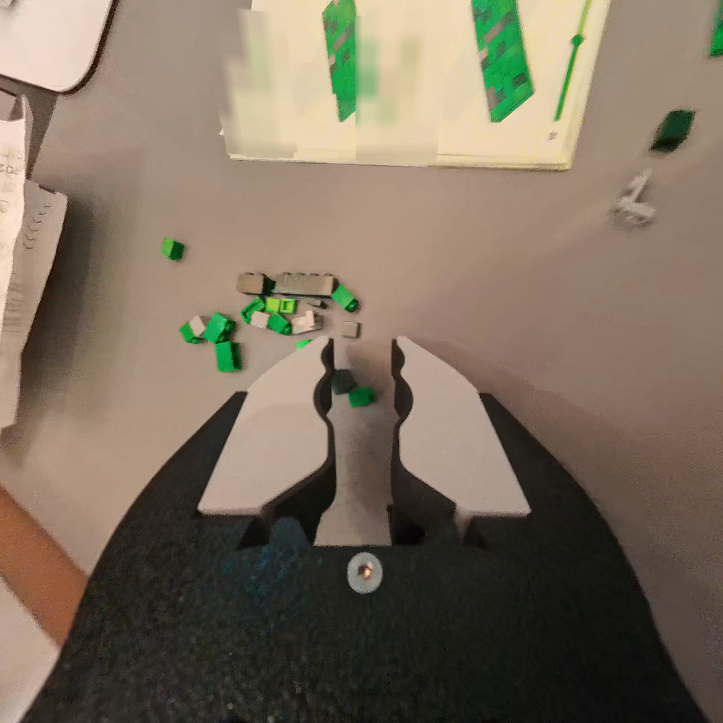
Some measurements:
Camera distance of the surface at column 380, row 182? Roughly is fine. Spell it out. fifteen centimetres
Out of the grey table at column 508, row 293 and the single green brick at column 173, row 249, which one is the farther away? the single green brick
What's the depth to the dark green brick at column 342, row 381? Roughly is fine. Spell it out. fifteen centimetres
